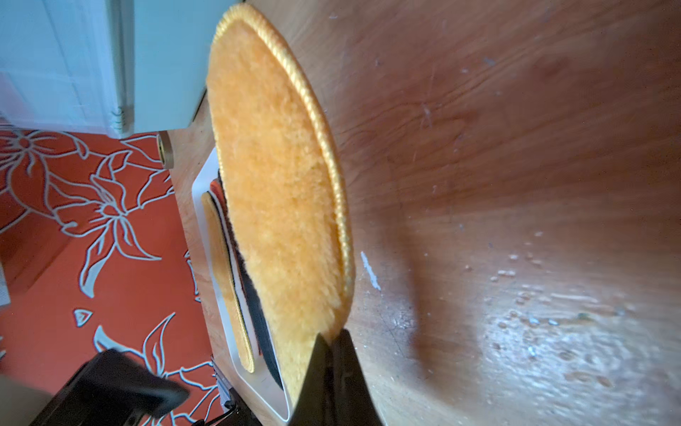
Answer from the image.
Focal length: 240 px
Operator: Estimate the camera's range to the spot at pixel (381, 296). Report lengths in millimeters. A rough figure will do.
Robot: 171 mm
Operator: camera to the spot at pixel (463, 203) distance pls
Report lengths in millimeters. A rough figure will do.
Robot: 119 mm
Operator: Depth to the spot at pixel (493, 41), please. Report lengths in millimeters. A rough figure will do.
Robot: 100 mm
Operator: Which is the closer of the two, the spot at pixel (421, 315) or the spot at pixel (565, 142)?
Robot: The spot at pixel (565, 142)
